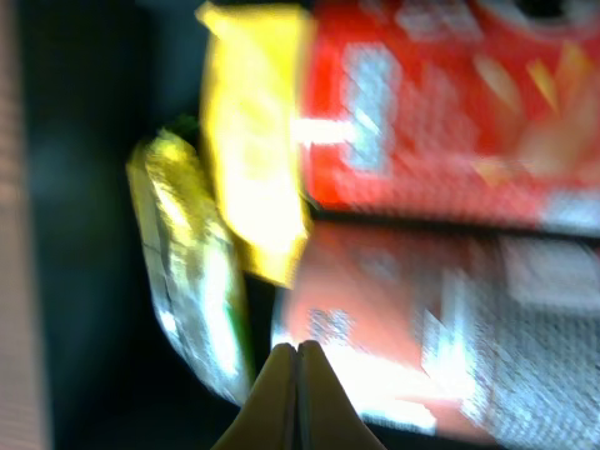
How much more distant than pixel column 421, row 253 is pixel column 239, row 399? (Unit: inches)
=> 1.8 inches
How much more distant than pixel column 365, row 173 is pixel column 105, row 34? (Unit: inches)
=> 1.6 inches
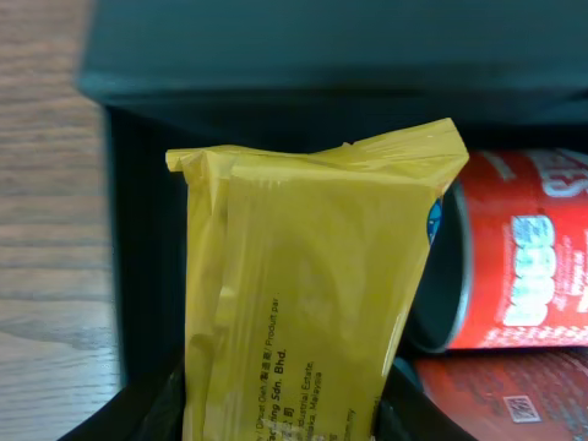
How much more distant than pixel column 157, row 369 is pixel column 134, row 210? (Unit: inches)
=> 1.6 inches
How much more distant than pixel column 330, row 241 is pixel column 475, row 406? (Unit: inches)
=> 2.4 inches
